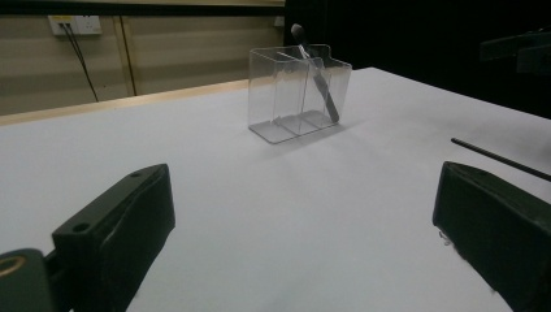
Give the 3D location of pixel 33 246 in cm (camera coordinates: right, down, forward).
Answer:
(-17.3, 6.4, 19.9)

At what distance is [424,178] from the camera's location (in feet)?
1.015

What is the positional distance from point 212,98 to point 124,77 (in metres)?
1.134

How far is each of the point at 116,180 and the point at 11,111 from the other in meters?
1.282

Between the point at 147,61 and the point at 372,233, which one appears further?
the point at 147,61

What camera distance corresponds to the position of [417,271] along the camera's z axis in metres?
0.206

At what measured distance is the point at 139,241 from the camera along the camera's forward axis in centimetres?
7.0

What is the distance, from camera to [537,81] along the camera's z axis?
0.782m

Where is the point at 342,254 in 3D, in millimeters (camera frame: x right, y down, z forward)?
(51, 74, 215)

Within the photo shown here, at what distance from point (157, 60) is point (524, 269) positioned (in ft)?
5.234

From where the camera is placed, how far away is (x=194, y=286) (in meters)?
0.183

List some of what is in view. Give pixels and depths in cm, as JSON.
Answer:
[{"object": "organizer", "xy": [295, 91], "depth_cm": 32.5}, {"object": "stick", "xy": [499, 159], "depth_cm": 35.7}]

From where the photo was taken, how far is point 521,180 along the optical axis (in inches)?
12.68

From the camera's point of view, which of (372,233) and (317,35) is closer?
(372,233)

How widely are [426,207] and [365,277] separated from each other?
113 millimetres

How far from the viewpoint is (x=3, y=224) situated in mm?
214

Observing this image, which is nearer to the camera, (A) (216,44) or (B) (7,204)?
(B) (7,204)

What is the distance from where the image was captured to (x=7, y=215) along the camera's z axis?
0.728 feet
